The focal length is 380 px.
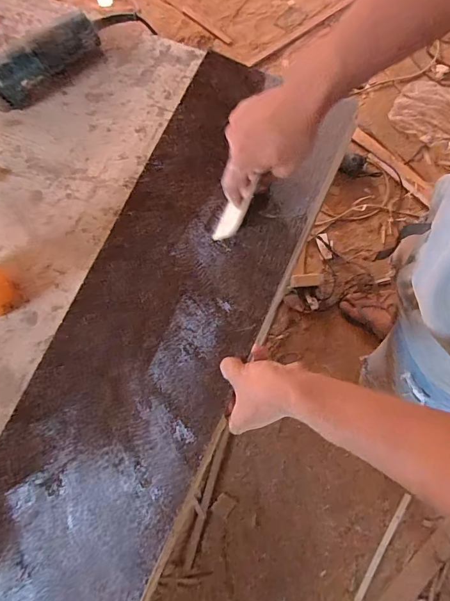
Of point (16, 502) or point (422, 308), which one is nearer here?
point (422, 308)

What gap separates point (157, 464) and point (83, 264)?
30.8cm

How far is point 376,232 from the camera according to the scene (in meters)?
1.31

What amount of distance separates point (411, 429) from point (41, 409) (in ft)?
1.44

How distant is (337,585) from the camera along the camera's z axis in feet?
3.93

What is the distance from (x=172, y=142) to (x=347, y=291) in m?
0.93

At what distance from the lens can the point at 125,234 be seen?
0.53 metres

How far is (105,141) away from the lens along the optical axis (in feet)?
2.08

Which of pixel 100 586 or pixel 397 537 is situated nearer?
pixel 100 586

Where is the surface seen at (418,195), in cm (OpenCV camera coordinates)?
(73.6, -39.6, 130.2)

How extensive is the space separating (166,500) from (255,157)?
407mm

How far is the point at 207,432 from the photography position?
0.48m

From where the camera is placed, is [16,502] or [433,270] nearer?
[433,270]

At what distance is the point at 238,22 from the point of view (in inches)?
60.51

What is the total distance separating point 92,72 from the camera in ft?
2.15

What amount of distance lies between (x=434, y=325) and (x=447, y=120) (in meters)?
1.34

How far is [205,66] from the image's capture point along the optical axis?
54.7 cm

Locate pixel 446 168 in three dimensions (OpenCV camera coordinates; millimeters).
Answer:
(837, -498, 1274)

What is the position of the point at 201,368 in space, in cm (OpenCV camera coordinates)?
(-2.3, 8.4, 49.5)

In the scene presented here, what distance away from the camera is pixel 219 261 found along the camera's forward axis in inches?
20.26

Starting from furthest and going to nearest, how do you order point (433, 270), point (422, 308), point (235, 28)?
point (235, 28), point (422, 308), point (433, 270)

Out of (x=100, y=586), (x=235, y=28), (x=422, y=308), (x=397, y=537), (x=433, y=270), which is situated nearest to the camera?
(x=433, y=270)

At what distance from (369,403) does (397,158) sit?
1.28 m
